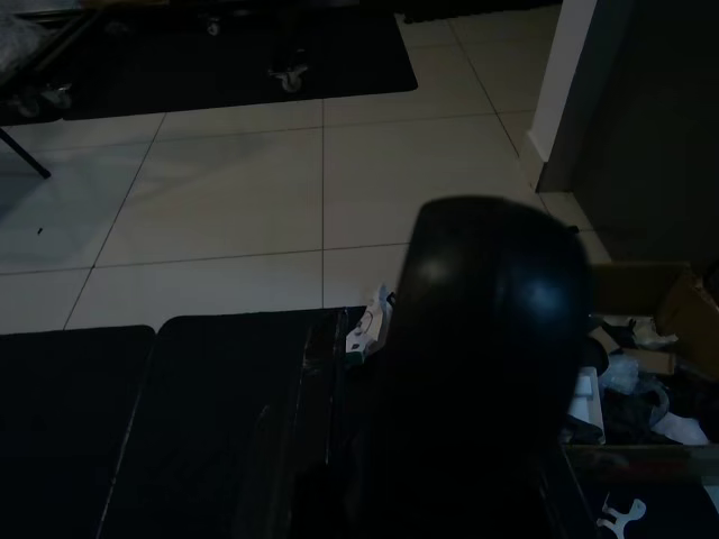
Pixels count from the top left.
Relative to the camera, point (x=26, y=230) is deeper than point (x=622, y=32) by 26.4 centimetres.
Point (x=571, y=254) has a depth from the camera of 6.7 centimetres.
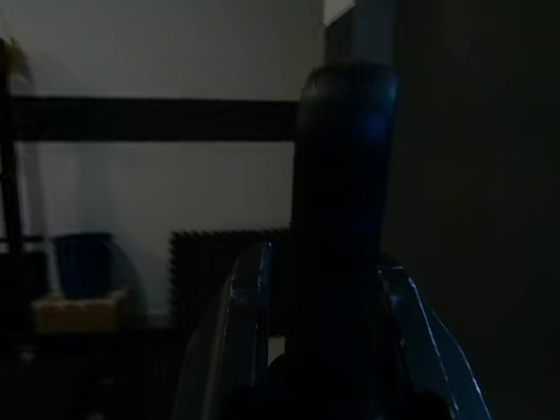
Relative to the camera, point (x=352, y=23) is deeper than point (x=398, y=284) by 57.1 centimetres.
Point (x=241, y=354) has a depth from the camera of 6.6 centimetres.
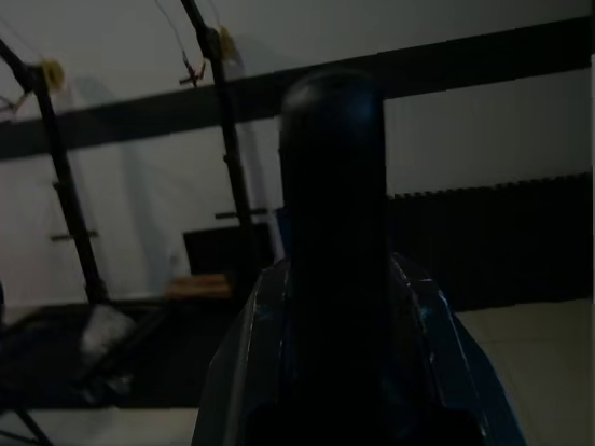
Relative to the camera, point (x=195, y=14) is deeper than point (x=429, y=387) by 151.7 centimetres.
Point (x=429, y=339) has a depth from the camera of 7.0 centimetres.
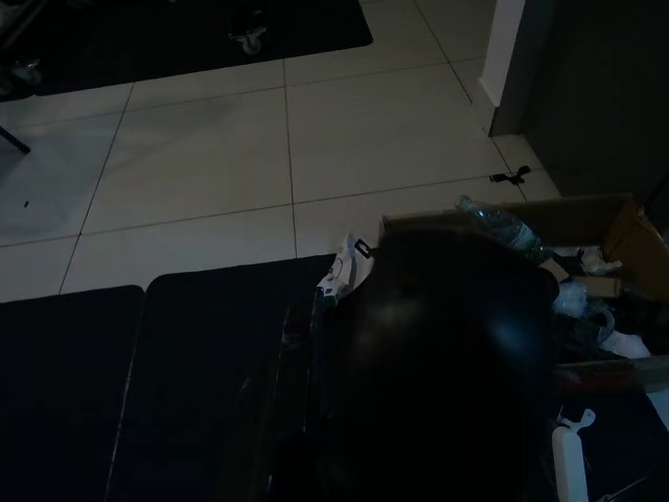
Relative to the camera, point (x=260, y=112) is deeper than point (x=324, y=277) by 39.5 centimetres.
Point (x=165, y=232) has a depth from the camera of 91.4 centimetres.
